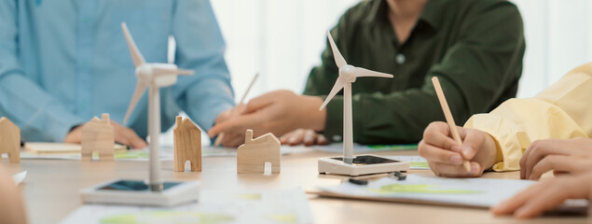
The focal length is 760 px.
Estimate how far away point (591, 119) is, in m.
1.229
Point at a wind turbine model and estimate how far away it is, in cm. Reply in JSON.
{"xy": [154, 183], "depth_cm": 83.6}
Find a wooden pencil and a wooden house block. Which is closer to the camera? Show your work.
Wooden pencil: at (448, 118), depth: about 98.9 cm
Wooden house block: at (186, 145), depth: about 109.9 cm
Compare the depths: 98.9 < 109.9
Closer: wooden pencil
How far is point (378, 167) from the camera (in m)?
1.015
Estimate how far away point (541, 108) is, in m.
1.217
